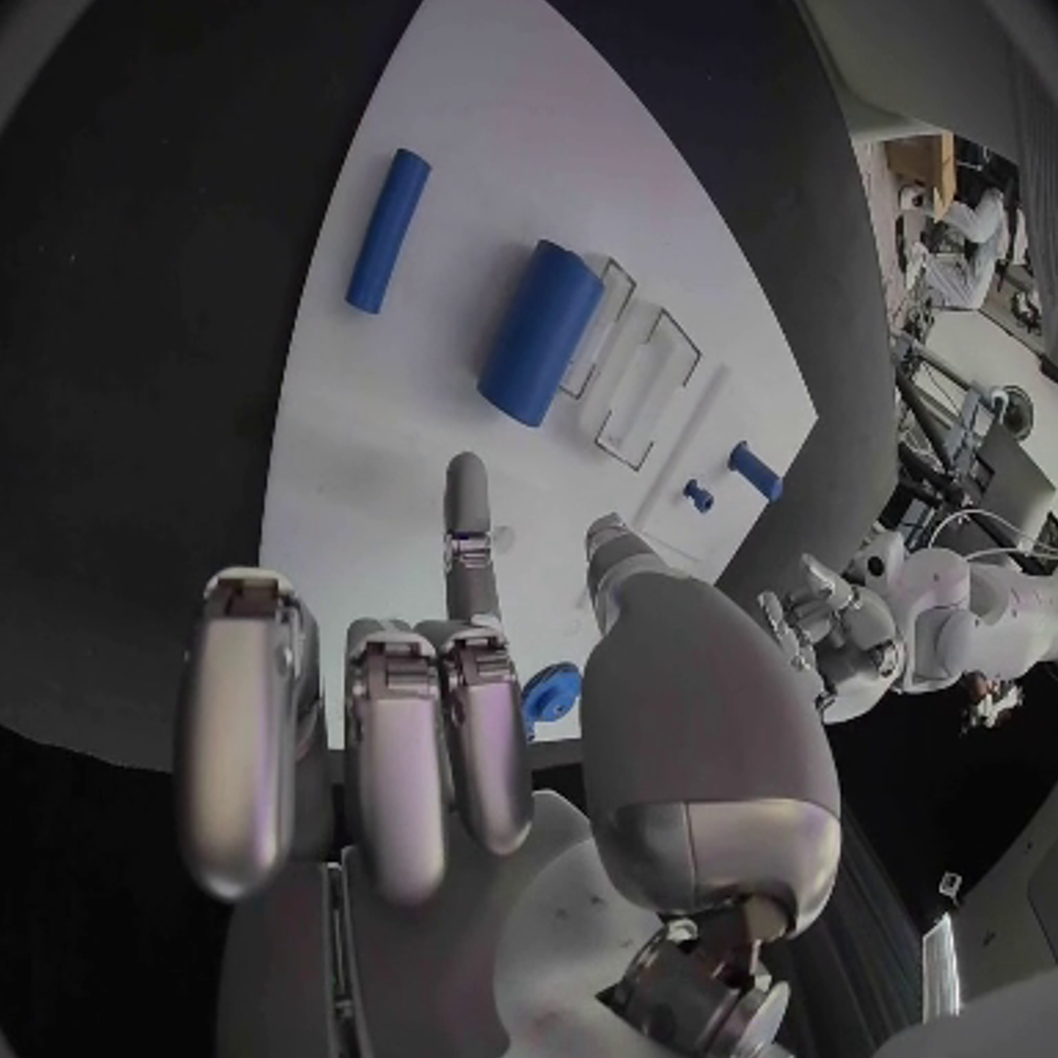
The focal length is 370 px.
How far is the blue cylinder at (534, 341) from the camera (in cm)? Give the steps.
Actual size ≈ 5.7 cm
Opposite edges: (503, 408), (575, 256)
Apparent size = √((575 - 503)² + (408 - 256)²) = 168 px
Depth = focal length · actual size / apparent size = 370 · 5.7 / 168 = 12.6 cm
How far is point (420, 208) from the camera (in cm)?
11.3
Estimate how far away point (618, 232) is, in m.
0.14
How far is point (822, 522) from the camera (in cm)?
41.7
